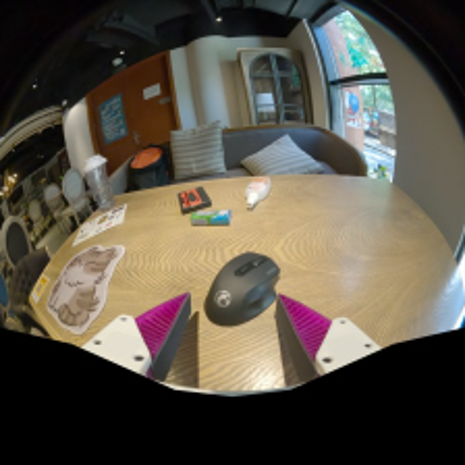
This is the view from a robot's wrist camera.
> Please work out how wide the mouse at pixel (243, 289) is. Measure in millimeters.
around 71 millimeters
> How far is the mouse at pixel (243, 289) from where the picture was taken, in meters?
around 0.205 meters
